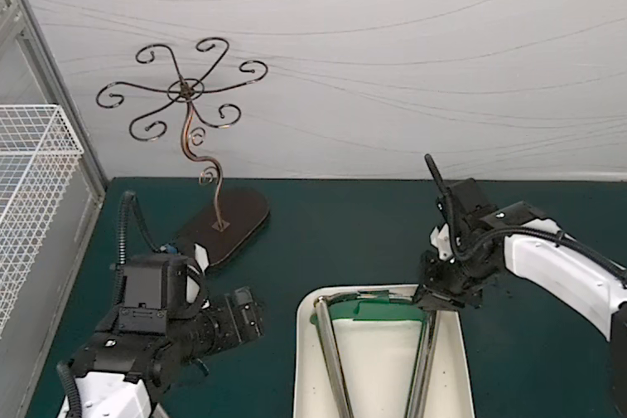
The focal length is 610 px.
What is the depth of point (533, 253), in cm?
68.0
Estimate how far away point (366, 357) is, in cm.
98.5
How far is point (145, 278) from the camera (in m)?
0.620
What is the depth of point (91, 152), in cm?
118.0
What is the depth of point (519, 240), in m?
0.695
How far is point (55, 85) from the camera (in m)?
1.050
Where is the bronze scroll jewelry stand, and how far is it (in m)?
(204, 77), 0.948 m
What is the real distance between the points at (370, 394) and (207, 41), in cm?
62.8
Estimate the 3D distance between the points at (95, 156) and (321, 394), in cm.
66.9
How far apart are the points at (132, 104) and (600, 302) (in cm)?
71.1
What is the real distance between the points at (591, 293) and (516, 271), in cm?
12.5
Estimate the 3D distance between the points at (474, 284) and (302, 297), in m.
0.288
